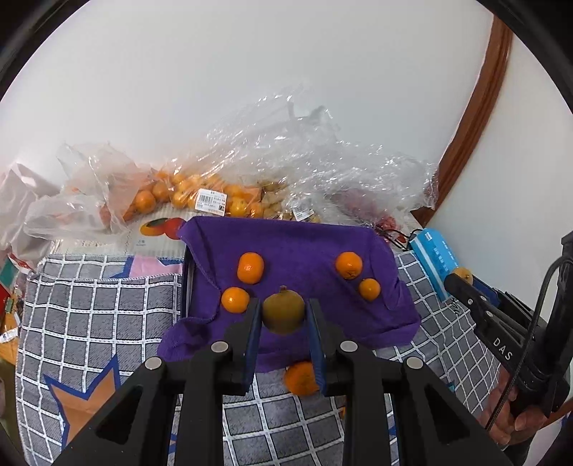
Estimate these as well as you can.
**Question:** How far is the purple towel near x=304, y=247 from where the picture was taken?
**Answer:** 36.2 cm.

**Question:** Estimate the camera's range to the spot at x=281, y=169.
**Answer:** 37.1 cm.

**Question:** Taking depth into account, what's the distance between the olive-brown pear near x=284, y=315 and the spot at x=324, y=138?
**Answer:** 35.2 cm.

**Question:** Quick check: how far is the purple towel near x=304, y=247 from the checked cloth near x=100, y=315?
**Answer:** 32.4 cm.

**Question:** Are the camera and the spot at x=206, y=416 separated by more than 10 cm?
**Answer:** No.

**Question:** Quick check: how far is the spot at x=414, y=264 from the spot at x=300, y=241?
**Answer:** 25.3 cm.

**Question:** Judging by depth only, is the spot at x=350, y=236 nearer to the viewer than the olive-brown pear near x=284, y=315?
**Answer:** No.

